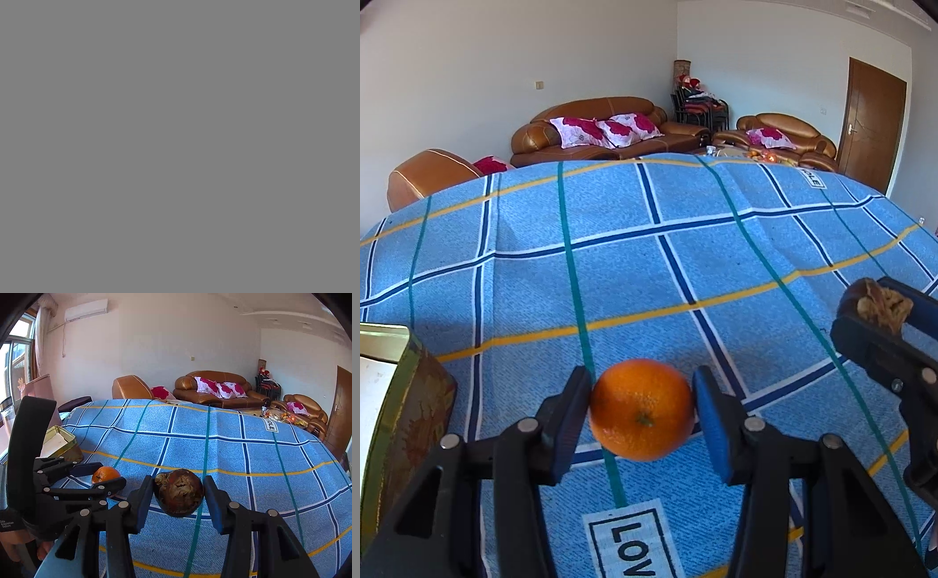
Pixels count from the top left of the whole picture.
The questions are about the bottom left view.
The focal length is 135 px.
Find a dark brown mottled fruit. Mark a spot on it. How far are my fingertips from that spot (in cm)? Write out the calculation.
Where the fingertips would meet: pixel (179, 481), depth: about 12.9 cm
Dark brown mottled fruit: pixel (179, 494), depth: about 9.8 cm
Ahead = object depth - fingertip depth = 9.8 - 12.9 = -3.1 cm
Right of the fingertips: about 0.0 cm
Down from the fingertips: about 0.2 cm
Distance = sqrt(ahead^2 + right^2 + down^2) = sqrt((-3.1)^2 + 0.0^2 + 0.2^2) = 3.1 cm
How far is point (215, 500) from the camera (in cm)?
7.9
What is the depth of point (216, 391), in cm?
216.8
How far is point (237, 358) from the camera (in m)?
2.770
